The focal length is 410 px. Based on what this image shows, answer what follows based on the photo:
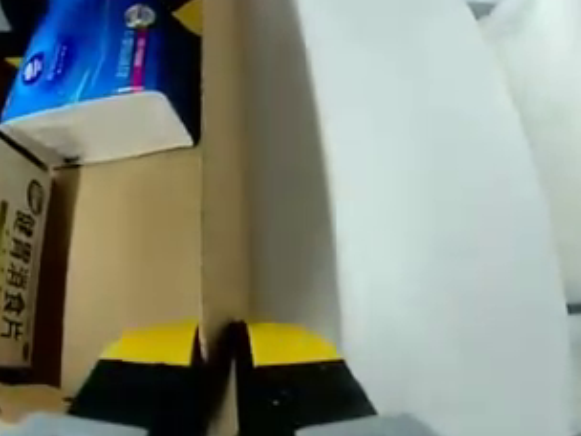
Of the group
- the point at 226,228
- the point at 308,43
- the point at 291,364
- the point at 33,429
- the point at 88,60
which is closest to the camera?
the point at 33,429

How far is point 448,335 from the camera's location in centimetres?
16.8

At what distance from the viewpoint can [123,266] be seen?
7.57 inches

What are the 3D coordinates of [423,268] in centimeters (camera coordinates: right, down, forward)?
(6.1, 2.5, 17.9)

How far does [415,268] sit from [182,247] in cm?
11.1

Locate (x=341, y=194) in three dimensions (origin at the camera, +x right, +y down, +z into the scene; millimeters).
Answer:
(25, -11, 195)

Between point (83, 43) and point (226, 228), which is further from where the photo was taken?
point (83, 43)

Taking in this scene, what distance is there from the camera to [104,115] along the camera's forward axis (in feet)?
0.549

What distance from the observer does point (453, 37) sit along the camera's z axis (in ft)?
0.705

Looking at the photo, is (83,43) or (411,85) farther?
(411,85)

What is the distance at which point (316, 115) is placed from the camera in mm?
210

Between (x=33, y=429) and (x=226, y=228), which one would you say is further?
(x=226, y=228)

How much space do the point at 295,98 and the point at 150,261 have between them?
4.54 inches

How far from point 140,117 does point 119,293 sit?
0.088 m

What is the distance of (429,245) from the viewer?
18.2 cm

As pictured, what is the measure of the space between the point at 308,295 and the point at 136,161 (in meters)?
0.117

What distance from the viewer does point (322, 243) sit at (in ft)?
0.620

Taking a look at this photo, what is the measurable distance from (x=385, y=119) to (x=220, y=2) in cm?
10.2

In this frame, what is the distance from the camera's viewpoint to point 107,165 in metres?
0.212

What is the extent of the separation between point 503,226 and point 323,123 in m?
0.108

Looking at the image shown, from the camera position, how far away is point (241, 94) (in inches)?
7.87

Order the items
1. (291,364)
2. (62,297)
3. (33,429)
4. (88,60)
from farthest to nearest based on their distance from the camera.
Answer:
(62,297) > (88,60) > (291,364) > (33,429)

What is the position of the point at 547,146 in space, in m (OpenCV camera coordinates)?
(0.138, -0.030, 0.181)
